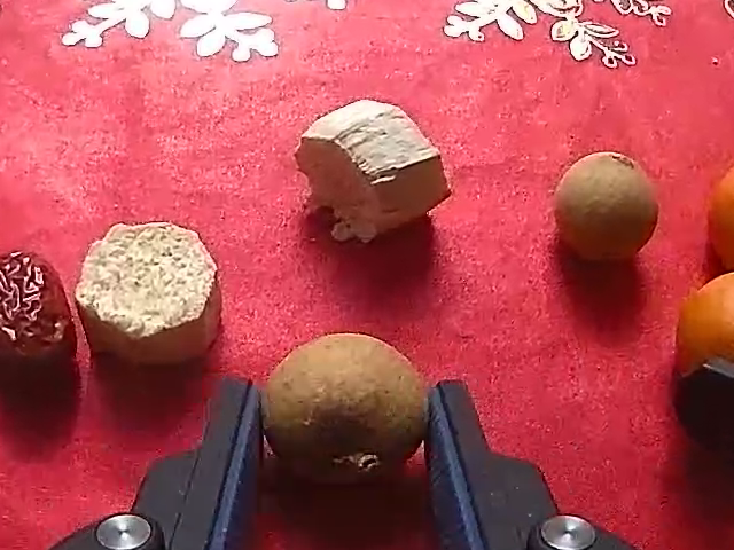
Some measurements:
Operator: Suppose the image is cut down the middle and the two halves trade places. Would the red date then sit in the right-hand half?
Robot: yes
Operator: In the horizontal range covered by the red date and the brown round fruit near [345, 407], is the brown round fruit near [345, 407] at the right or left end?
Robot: right
